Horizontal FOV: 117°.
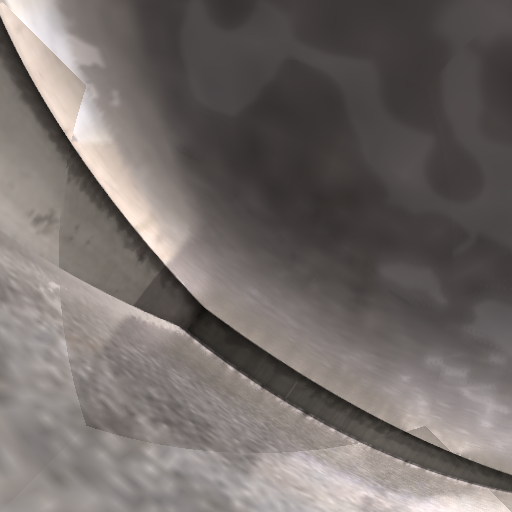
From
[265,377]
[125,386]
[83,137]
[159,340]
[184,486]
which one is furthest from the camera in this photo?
[265,377]

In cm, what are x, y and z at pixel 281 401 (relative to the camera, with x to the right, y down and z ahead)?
(12.5, 71.2, 108.3)

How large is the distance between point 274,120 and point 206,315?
1.344 m

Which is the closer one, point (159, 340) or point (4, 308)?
point (4, 308)

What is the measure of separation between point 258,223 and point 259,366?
4.119ft

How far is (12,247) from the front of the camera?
9.92 inches

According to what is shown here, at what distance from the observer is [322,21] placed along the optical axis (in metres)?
0.034

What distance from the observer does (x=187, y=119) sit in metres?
0.090

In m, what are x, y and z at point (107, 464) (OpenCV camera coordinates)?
(-0.093, 0.130, 0.098)

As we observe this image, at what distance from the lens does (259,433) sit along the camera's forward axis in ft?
1.245

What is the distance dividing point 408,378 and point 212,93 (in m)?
0.261

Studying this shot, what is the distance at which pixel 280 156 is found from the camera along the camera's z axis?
79 millimetres

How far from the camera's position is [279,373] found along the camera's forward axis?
1.221 m

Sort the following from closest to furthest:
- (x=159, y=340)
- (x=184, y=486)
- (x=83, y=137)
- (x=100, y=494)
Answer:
(x=100, y=494)
(x=184, y=486)
(x=83, y=137)
(x=159, y=340)

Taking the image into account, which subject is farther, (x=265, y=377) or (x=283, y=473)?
(x=265, y=377)

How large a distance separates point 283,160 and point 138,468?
0.203m

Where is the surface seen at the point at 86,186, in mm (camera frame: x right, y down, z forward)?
(-274, -112, 331)

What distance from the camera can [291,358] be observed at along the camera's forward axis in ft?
2.344

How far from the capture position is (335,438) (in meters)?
0.791

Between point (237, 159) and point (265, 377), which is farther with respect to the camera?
point (265, 377)

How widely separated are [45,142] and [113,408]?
325mm

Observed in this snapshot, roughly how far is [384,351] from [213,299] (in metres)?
0.504

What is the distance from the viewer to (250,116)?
71mm
